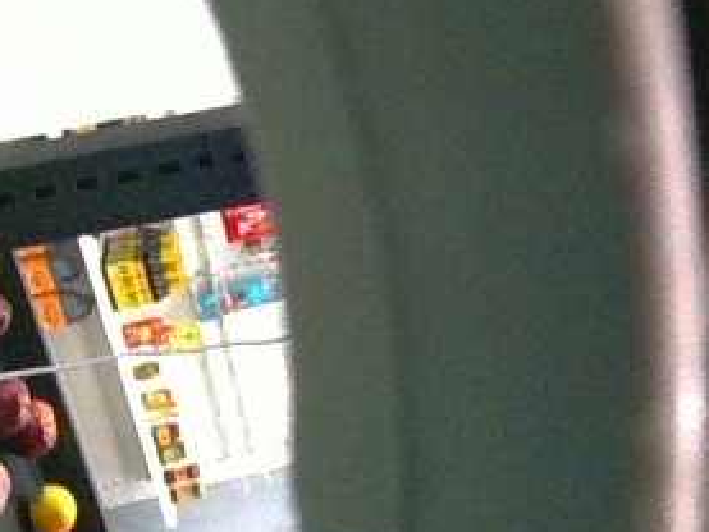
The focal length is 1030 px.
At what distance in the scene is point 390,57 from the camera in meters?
0.055

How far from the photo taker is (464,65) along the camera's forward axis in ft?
0.176

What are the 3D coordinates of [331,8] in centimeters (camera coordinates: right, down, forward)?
(-0.1, -1.4, 5.5)

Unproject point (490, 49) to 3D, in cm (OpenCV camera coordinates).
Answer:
(0.7, -1.1, 5.3)

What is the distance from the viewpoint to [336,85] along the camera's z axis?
2.27 inches

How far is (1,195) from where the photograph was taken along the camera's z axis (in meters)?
0.630

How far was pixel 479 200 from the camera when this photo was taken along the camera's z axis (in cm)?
5.7

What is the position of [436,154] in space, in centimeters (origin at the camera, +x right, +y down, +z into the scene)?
(0.5, -0.6, 5.6)

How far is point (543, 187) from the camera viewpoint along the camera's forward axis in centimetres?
5.5

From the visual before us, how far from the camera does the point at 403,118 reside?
0.056m

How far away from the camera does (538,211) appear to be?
5.6 centimetres

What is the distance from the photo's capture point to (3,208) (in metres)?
0.635
